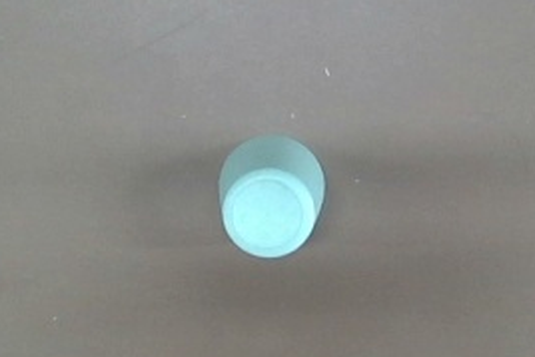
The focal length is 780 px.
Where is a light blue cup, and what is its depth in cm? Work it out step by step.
Pixel: (270, 176)
Endpoints: (220, 196), (322, 196)
Size in the image = 322 − 220 = 102 px
True size ≈ 6.4 cm
Distance = focal length × true size / size in the image = 780 × 6.4 / 102 = 48.9 cm
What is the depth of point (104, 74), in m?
0.540
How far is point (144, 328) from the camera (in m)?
0.571
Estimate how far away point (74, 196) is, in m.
0.555
